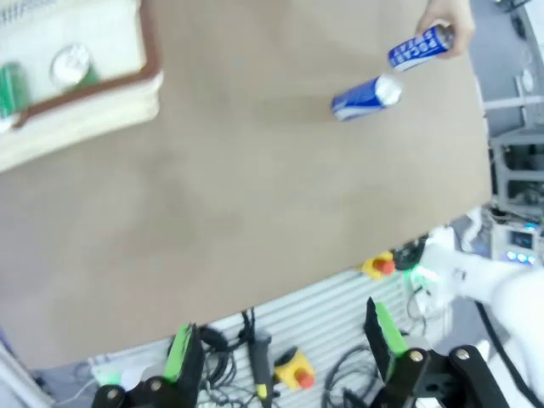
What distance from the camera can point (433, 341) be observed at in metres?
0.911

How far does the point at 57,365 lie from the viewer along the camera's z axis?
0.394 m

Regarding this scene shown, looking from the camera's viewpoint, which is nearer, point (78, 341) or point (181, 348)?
point (181, 348)

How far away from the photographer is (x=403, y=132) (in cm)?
58.4

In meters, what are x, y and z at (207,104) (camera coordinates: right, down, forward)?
(-0.099, -0.160, 0.448)

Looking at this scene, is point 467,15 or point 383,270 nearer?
point 467,15

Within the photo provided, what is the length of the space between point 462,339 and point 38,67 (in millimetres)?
3101

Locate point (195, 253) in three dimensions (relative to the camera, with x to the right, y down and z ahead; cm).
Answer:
(-12.0, 6.8, 46.5)

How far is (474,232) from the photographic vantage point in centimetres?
209.5

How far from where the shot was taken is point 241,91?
1.520ft

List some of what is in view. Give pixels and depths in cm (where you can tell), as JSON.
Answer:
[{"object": "silver-topped can", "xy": [70, 63], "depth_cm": 36.1}, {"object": "green can", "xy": [8, 86]}, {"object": "basket", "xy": [101, 94], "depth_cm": 22.9}]

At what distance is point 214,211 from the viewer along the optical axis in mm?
469

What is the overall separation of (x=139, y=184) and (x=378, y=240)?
1.473 feet

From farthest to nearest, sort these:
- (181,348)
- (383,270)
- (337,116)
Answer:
(383,270)
(337,116)
(181,348)

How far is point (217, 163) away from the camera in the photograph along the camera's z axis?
46.3 cm

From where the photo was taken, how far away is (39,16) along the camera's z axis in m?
0.324

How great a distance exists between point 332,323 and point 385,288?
177 mm

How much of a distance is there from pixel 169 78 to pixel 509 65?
11.131 ft
